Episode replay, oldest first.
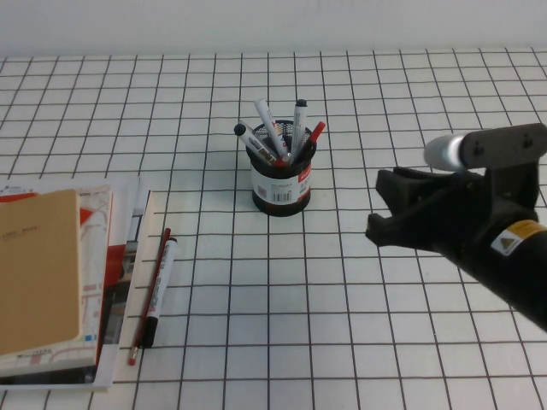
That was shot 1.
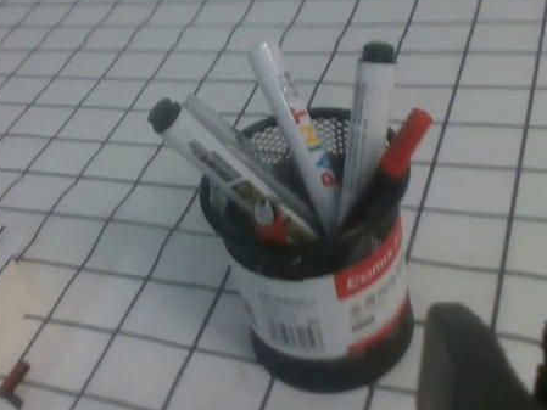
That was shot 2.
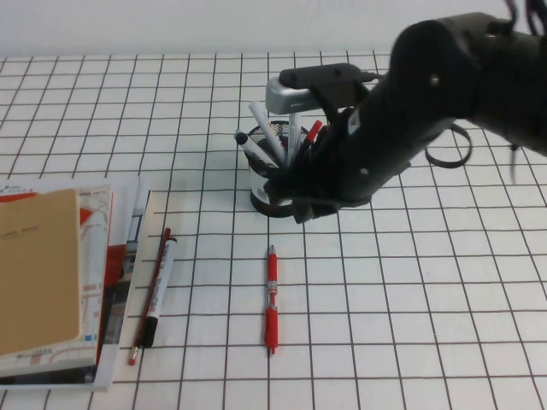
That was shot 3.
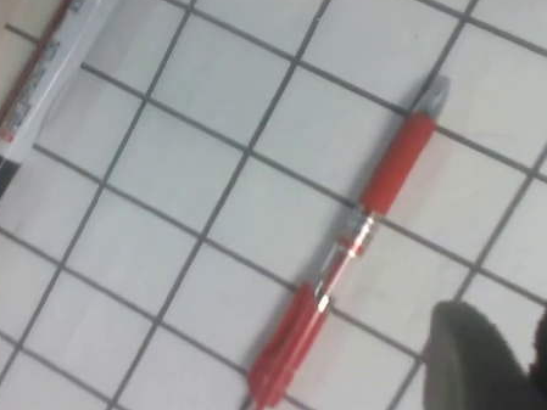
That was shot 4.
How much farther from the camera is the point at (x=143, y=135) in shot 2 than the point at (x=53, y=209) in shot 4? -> 24.5 centimetres
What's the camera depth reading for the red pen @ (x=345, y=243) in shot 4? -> ~28.4 centimetres
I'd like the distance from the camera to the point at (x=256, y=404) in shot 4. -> ~29.0 centimetres
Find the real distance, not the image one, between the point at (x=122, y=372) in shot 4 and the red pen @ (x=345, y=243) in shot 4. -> ~10.8 centimetres
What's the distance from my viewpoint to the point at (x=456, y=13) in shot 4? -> ~28.0 centimetres
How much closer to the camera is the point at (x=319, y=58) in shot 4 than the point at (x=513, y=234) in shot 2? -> 12.2 centimetres
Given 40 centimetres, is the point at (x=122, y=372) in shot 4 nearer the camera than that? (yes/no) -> yes
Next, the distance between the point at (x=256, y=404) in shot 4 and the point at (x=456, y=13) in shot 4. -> ~16.8 centimetres
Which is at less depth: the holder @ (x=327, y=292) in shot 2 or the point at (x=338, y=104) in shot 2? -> the holder @ (x=327, y=292) in shot 2
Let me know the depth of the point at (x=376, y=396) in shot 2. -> ~35.3 centimetres
